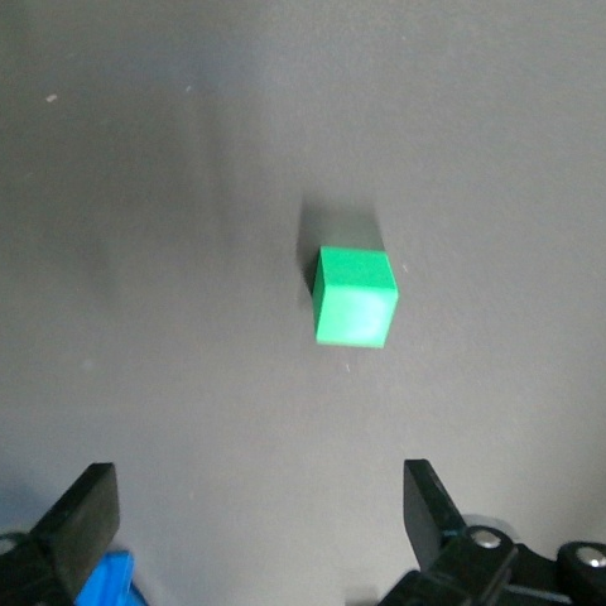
The left-right offset of the green cube at (x=355, y=296) with respect to the end effector is 0.039 m right.
Measured in the wrist cam image, the green cube at (x=355, y=296)'s vertical distance from the end effector's aim line is 0.062 m up.
The forward offset of the green cube at (x=355, y=296) from the gripper's fingertips along the gripper's pointing direction is 0.071 m.
